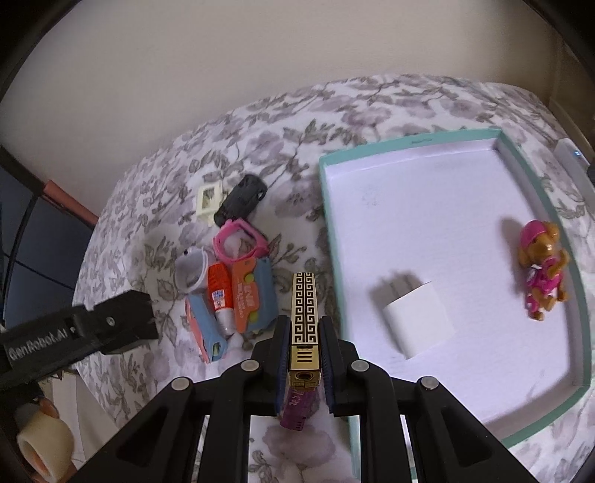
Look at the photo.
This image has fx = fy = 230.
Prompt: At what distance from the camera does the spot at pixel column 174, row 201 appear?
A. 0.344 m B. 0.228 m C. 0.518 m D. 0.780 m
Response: A.

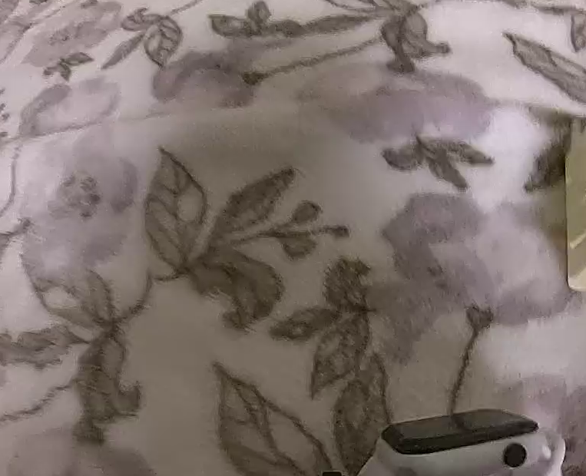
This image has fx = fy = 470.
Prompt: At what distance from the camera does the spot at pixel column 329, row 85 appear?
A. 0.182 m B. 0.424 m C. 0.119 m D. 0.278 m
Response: A.

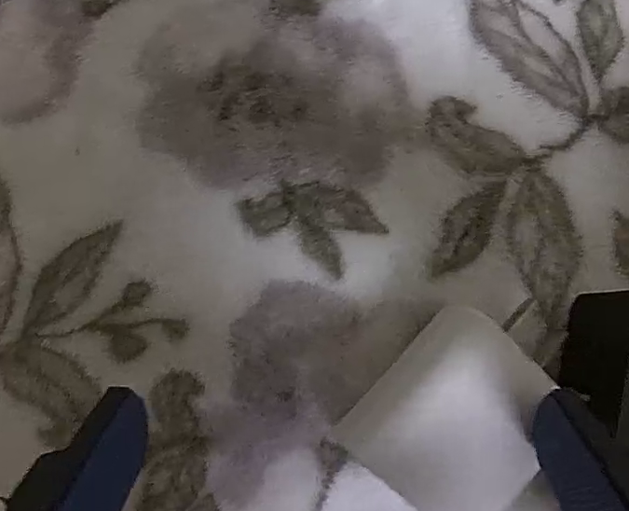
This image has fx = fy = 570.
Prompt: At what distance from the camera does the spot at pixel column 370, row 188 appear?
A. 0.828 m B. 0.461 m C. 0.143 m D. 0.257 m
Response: C.

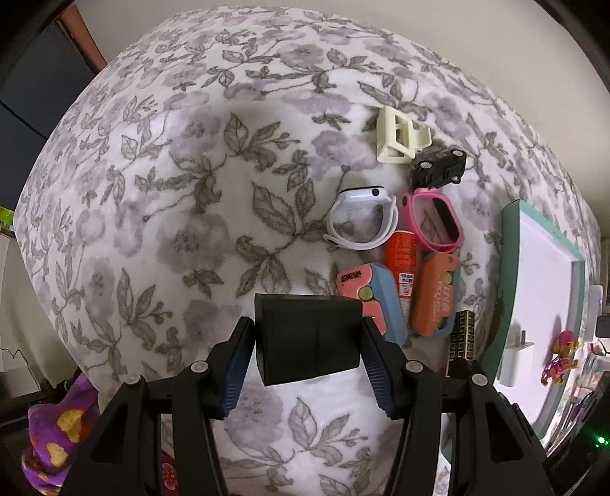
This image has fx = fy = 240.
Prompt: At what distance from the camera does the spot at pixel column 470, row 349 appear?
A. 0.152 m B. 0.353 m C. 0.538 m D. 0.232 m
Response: A.

